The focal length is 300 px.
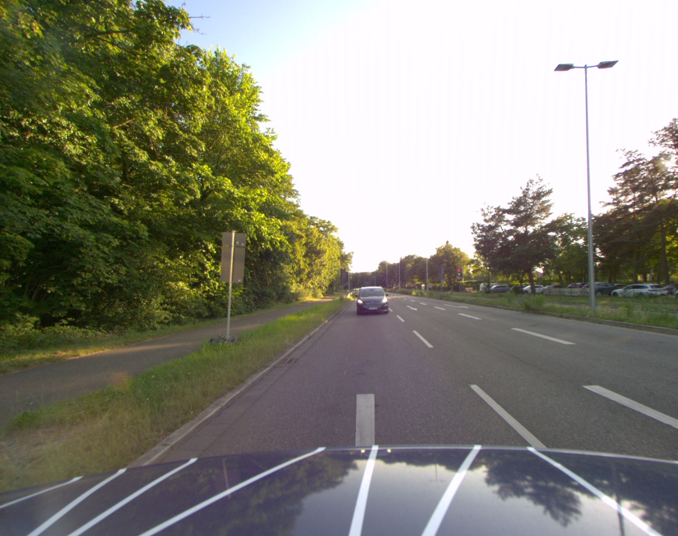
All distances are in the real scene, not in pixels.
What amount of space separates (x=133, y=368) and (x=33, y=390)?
1.49 metres

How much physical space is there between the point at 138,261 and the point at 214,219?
3.10 metres

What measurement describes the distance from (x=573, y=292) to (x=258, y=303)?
34836 millimetres

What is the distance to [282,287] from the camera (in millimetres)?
27326

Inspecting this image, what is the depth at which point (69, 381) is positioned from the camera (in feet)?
19.6

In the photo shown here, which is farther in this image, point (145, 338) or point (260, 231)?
point (260, 231)

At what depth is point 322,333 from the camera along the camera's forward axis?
455 inches

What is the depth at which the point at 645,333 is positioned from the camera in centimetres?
758

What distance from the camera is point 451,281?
246ft

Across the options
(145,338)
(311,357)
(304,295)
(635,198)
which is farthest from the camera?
(635,198)

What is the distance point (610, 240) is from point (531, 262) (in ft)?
61.4

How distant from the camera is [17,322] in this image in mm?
8599

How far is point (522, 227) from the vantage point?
36310 mm

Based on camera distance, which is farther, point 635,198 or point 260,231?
point 635,198

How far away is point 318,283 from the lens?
50.2 meters

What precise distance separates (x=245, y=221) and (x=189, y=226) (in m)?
2.18

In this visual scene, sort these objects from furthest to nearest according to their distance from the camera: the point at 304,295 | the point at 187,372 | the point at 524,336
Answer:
the point at 304,295 → the point at 524,336 → the point at 187,372

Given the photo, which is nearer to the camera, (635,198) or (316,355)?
(316,355)

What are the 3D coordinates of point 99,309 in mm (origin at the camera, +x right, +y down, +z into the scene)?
(-7746, 1430, 10887)

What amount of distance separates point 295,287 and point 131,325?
2354 cm

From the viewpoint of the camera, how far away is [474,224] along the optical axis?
37.9m

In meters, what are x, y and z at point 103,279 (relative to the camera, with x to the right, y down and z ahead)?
(-6.81, 0.42, 9.82)

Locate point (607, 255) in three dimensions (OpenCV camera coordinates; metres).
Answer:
(44.09, -2.22, 44.90)
